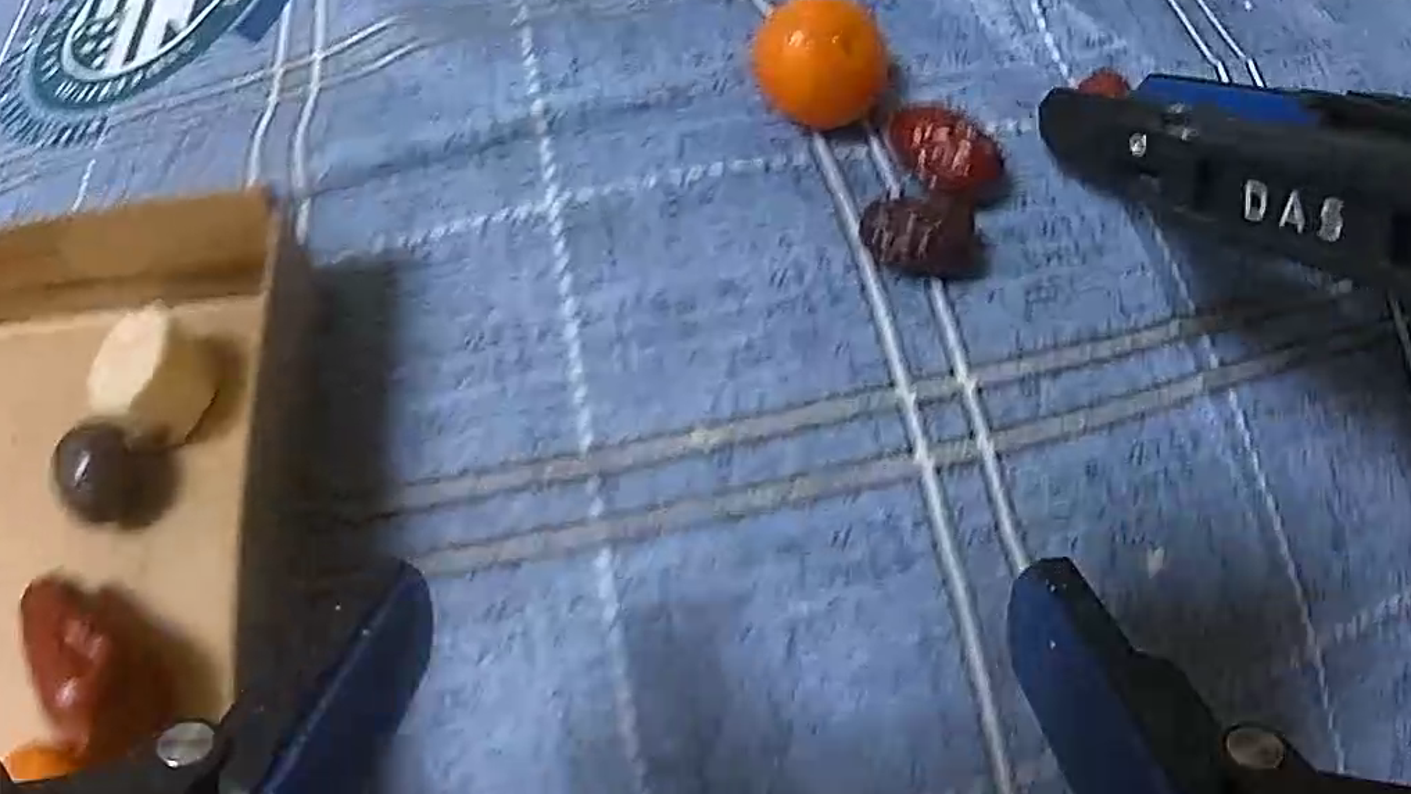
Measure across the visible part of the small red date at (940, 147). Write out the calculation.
Actual span ≈ 3.1 cm
Edges: (897, 111), (993, 191)
Span in pixels = sqrt((993 - 897)^2 + (191 - 111)^2) = 125 px
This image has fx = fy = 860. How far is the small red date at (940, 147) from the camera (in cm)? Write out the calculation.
Distance from the camera = focal length * actual span / span in pixels = 860 * 3.1 / 125 = 21.3 cm
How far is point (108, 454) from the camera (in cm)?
15.6
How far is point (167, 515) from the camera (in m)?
0.168
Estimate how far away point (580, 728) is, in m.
0.152
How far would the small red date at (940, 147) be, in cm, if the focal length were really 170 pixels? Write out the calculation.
Distance from the camera = focal length * actual span / span in pixels = 170 * 3.1 / 125 = 4.2 cm
